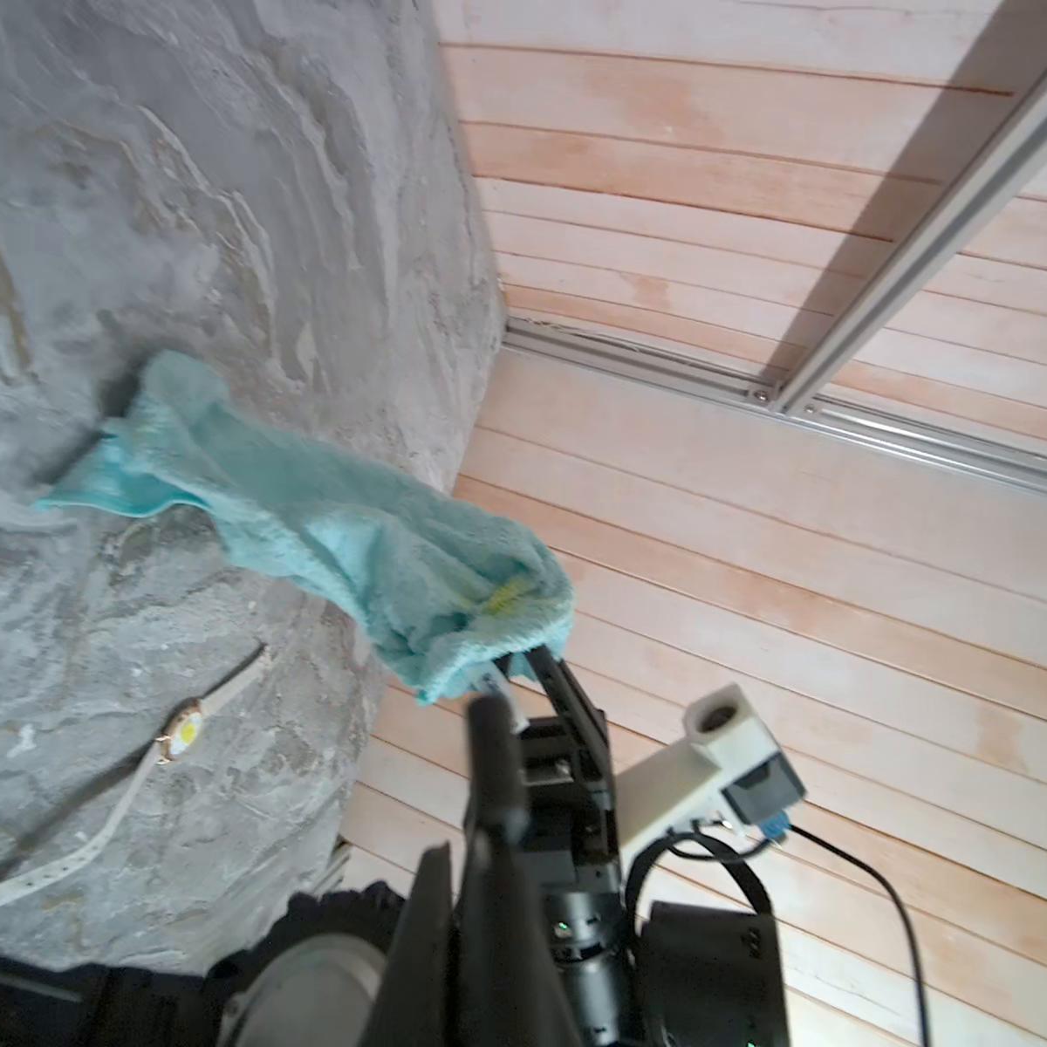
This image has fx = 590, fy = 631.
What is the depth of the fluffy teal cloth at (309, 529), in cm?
24.5
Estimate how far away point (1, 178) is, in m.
0.184
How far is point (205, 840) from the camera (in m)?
0.429
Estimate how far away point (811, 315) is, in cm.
60.3
